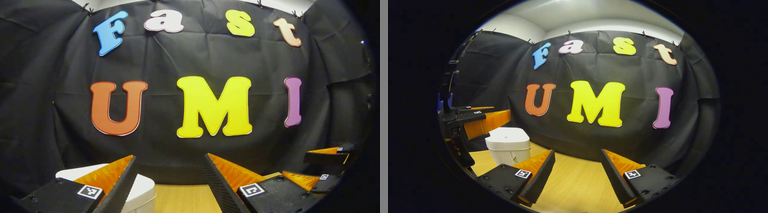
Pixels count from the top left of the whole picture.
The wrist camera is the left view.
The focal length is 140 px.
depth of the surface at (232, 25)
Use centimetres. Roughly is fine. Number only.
62

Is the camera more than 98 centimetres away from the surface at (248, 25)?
no

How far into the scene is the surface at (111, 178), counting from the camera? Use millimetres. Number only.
88

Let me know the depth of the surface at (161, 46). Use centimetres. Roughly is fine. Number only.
61

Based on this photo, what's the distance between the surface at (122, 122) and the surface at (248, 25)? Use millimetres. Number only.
888

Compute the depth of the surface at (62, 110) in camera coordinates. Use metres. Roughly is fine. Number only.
0.52

